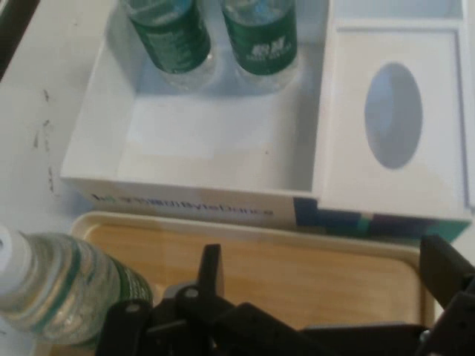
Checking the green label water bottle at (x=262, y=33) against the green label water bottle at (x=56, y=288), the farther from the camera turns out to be the green label water bottle at (x=262, y=33).
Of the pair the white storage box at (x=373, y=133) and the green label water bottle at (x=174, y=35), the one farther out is the green label water bottle.
